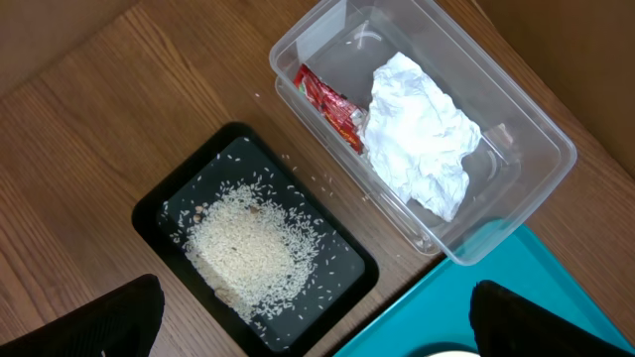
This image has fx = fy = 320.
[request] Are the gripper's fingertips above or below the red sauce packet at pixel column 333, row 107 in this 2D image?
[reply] below
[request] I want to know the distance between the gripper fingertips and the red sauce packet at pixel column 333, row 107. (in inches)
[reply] 14.1
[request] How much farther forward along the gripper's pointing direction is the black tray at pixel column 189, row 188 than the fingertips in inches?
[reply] 12.2
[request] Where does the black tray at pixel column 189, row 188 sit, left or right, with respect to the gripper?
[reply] left
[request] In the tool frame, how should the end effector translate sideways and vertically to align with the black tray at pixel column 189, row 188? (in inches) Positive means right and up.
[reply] -6.8, -5.0
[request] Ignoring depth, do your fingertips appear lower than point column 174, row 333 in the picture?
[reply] no
